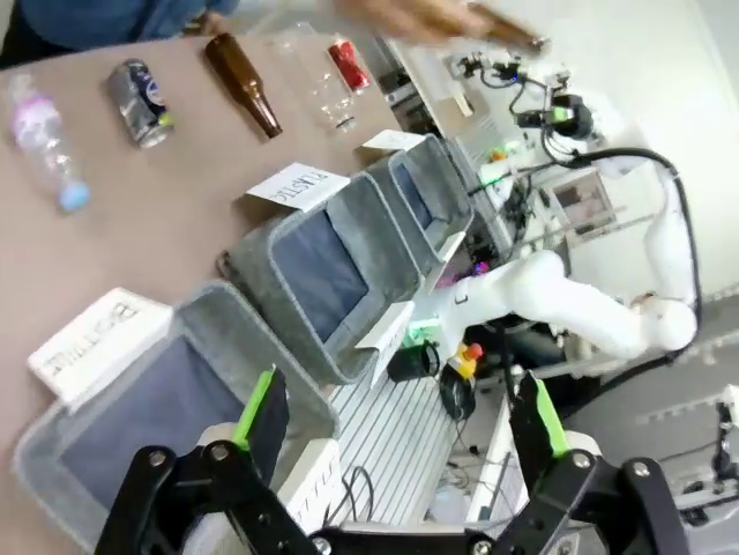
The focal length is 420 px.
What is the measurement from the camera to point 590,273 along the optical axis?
3.208 m

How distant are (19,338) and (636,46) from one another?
137.40 inches

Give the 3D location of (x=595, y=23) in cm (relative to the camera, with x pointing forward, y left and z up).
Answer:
(232.2, -164.7, 189.2)

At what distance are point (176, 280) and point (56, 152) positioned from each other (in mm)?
209

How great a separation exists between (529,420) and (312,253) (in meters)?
0.552

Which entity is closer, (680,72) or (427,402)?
(427,402)

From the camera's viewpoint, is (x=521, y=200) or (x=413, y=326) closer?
(x=413, y=326)

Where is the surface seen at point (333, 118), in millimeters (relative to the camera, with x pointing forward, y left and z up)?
(809, 74, 336)

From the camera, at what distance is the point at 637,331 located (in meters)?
0.786

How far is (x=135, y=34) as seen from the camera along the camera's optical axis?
0.488 metres

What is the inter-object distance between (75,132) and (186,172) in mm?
163

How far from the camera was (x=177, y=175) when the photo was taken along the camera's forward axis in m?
0.497

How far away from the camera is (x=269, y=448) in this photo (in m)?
0.116

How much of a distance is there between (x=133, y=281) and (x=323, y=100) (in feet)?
1.842

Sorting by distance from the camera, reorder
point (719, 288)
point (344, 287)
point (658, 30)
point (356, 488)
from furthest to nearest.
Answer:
1. point (719, 288)
2. point (658, 30)
3. point (356, 488)
4. point (344, 287)

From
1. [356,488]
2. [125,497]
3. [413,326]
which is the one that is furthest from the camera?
[413,326]

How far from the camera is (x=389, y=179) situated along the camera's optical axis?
727mm

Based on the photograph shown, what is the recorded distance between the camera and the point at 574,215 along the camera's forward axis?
8.062 ft

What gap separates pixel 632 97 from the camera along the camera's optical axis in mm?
2478

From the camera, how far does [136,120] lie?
428 millimetres

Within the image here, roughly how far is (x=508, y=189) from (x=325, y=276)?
152.9 centimetres

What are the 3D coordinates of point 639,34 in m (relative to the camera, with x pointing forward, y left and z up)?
(2.191, -1.953, 1.804)

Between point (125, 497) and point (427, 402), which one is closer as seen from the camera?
point (125, 497)
